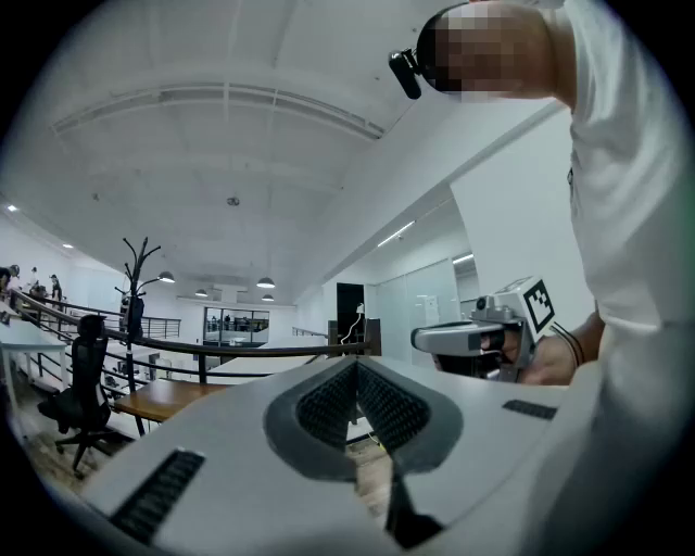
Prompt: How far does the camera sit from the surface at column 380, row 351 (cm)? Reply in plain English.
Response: Approximately 177 cm.

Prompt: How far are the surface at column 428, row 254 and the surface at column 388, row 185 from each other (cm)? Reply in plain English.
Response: Close to 238 cm.

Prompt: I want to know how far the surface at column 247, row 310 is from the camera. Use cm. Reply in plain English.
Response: The camera is 649 cm from the surface at column 247, row 310.

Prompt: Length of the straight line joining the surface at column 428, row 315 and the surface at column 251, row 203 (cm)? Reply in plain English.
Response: My estimate is 450 cm.

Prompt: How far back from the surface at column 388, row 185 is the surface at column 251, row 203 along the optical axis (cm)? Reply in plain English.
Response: Roughly 140 cm farther from the camera.

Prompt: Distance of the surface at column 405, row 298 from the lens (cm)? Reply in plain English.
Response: Looks like 402 cm.

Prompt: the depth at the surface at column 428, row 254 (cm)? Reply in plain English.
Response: Looks like 351 cm.

